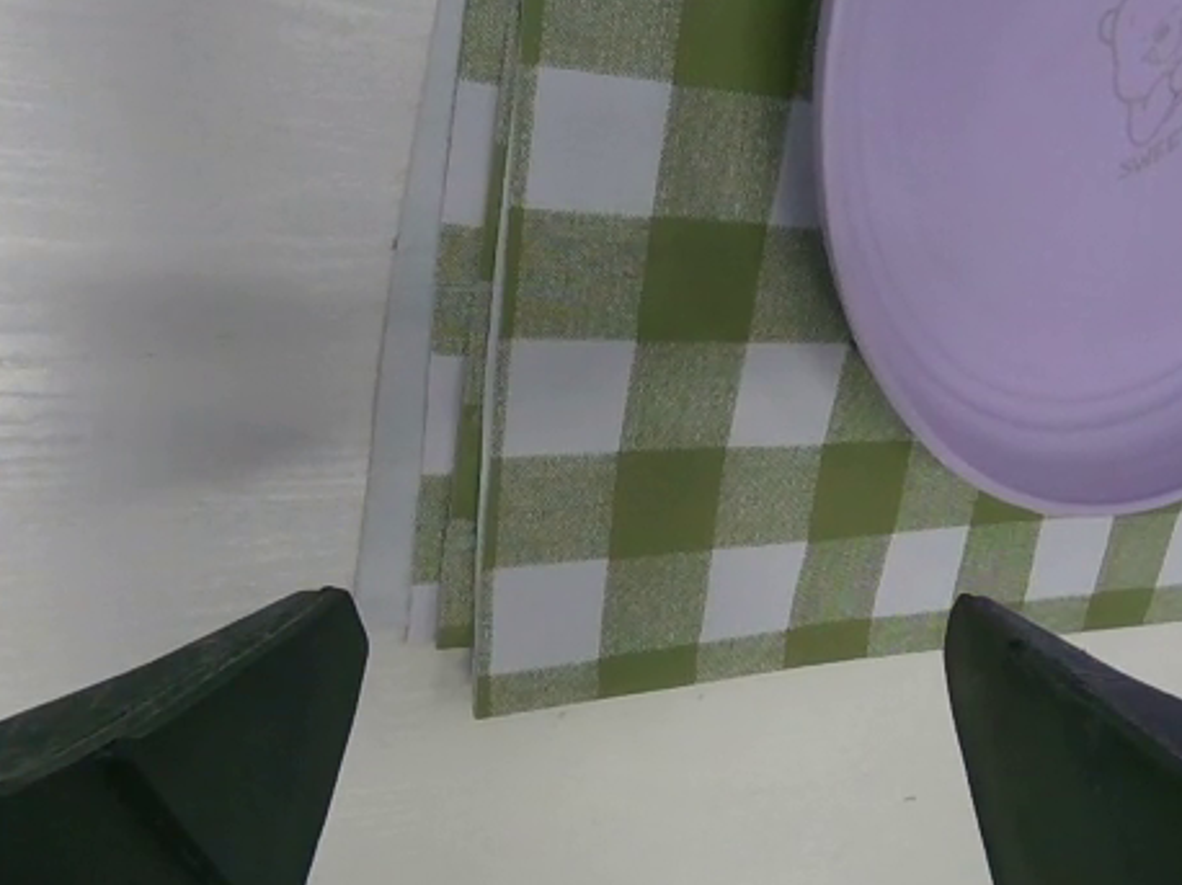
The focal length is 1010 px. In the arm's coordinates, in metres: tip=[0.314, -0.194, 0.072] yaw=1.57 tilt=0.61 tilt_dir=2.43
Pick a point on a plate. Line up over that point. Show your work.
Plate: pixel (1160, 119)
Where the gripper would land: (532, 457)
Offset right in the image ≈ 0.146 m
Offset up in the image ≈ 0.059 m
Image right, in the arm's axes = (cos(yaw), sin(yaw)) = (cos(1.57), sin(1.57)) = (0.001, 1.000)
Image up, in the arm's axes = (-sin(yaw), cos(yaw)) = (-1.000, 0.001)
Move = offset right × image right + offset up × image up = 0.146 × (0.001, 1.000) + 0.059 × (-1.000, 0.001) = (-0.059, 0.146) m
New position = tip + move = (0.314, -0.194) + (-0.059, 0.146) = (0.255, -0.048) m
Length of the move = √((-0.059)² + 0.146²) = 0.157 m
Lined up already (within 0.02 m)? 0.157 ≥ 0.02, so no
